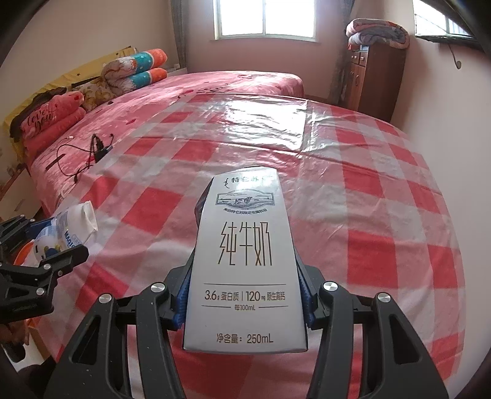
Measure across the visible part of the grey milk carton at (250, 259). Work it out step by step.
True size ≈ 5.3 cm
Edges: (193, 257), (296, 262)
Size in pixels = sqrt((296 - 193)^2 + (262 - 257)^2) = 103 px
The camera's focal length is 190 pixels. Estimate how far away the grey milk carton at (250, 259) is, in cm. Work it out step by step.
Depth = focal length * true size / size in pixels = 190 * 5.3 / 103 = 9.8 cm
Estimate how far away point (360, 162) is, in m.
0.233
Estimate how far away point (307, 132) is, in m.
0.284
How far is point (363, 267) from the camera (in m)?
0.135
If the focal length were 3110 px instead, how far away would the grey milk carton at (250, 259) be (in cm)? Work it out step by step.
Depth = focal length * true size / size in pixels = 3110 * 5.3 / 103 = 160.0 cm
